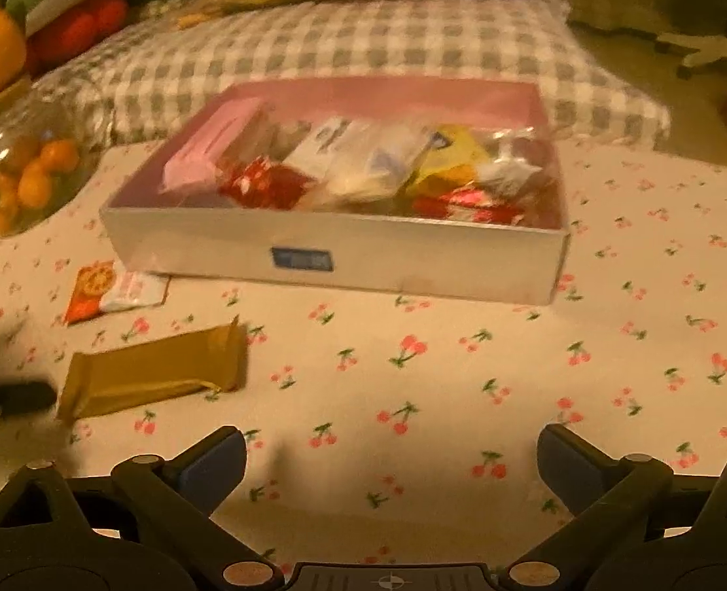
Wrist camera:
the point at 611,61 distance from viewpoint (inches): 54.3
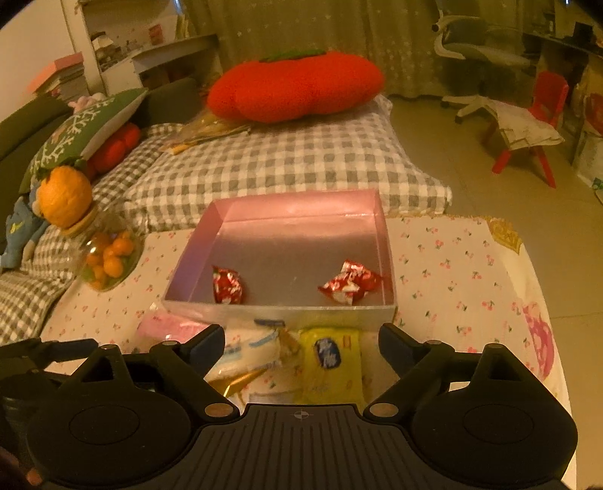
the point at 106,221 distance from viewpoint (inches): 15.2
